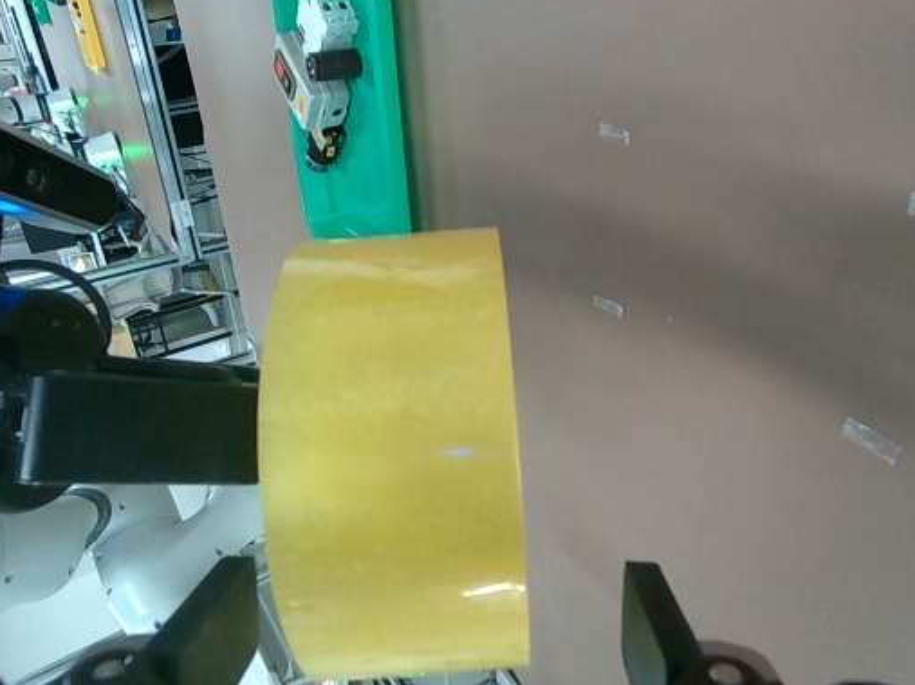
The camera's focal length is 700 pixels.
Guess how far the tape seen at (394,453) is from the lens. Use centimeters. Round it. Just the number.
15
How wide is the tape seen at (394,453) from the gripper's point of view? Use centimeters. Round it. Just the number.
6
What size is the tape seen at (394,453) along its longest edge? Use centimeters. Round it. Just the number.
11
